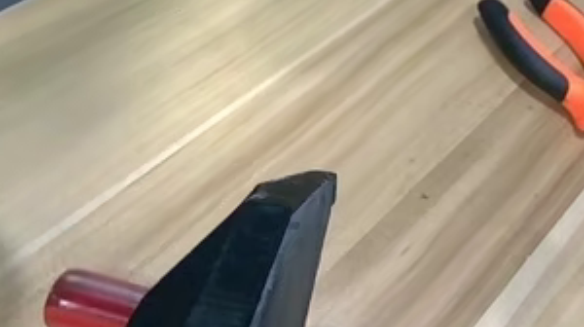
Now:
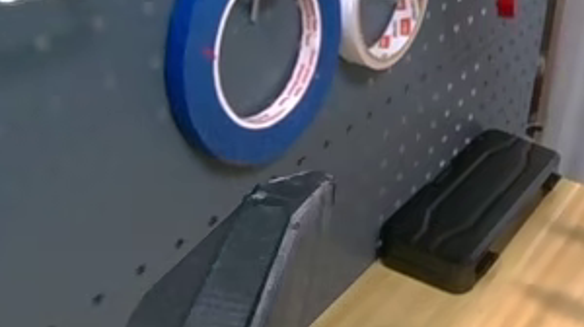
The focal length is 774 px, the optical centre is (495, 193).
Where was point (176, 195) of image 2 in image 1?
out of view
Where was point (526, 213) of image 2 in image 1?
out of view
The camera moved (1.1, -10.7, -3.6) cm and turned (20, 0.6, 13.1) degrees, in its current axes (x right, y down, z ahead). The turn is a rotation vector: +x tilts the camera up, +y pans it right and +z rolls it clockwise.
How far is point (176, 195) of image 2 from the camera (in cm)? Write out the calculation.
In image 1: out of view, so can't triangulate
Estimated depth ≈ 36.0 cm
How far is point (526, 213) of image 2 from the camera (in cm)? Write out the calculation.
In image 1: out of view, so can't triangulate
Estimated depth ≈ 65.7 cm
